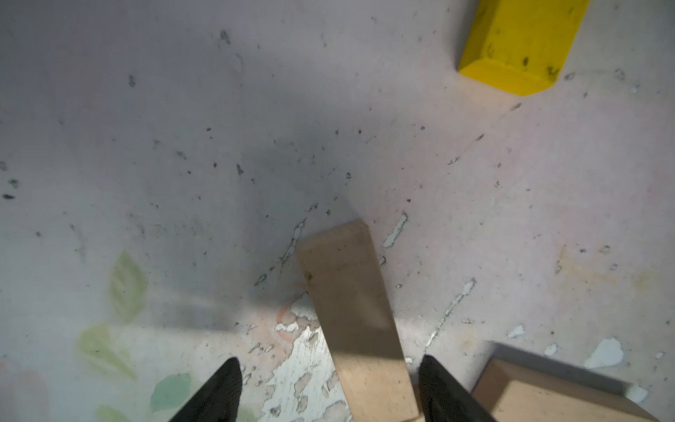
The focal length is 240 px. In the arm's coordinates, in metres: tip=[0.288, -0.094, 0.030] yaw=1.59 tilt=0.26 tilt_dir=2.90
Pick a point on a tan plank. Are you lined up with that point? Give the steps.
Tan plank: at (354, 321)
Going straight down, the gripper lands at: (329, 354)
Offset right in the image ≈ 0.010 m
Offset up in the image ≈ 0.014 m
Image right, in the arm's axes = (cos(yaw), sin(yaw)) = (cos(1.59), sin(1.59)) = (-0.019, 1.000)
Image up, in the arm's axes = (-sin(yaw), cos(yaw)) = (-1.000, -0.019)
Move = offset right * image right + offset up * image up = 0.010 * (-0.019, 1.000) + 0.014 * (-1.000, -0.019) = (-0.014, 0.010) m
Goal = tip + move = (0.288, -0.094) + (-0.014, 0.010) = (0.274, -0.084) m
Distance to move = sqrt((-0.014)^2 + 0.010^2) = 0.017 m
Lined up (within 0.02 m)? 0.017 < 0.02, so yes
